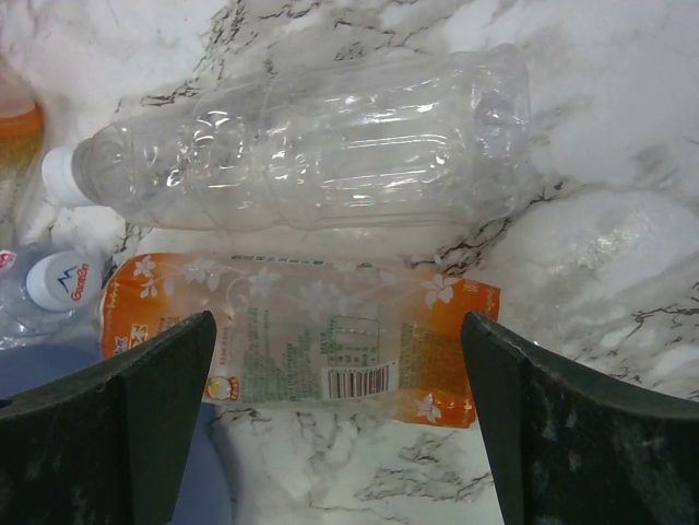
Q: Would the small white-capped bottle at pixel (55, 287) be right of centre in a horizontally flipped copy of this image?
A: yes
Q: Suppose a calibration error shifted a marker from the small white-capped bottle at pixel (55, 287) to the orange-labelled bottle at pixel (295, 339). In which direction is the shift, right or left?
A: right
